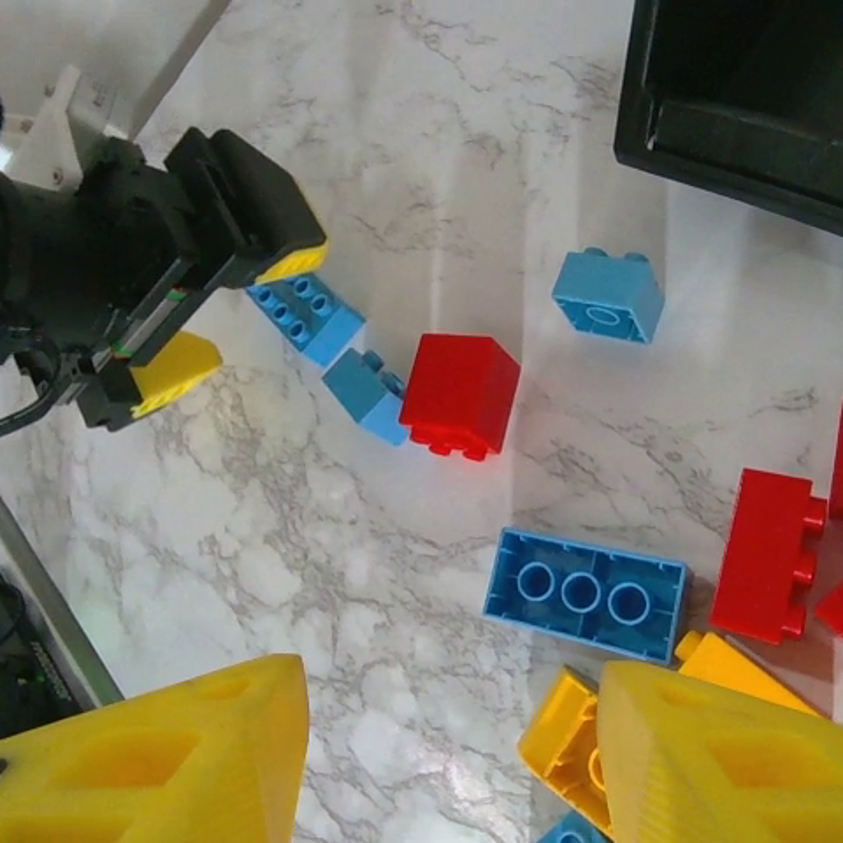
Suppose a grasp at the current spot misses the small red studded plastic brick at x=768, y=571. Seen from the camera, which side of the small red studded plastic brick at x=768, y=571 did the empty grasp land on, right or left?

Left.

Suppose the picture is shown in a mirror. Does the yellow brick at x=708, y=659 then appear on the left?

Yes.

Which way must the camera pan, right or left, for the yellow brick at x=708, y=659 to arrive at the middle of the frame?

Right.

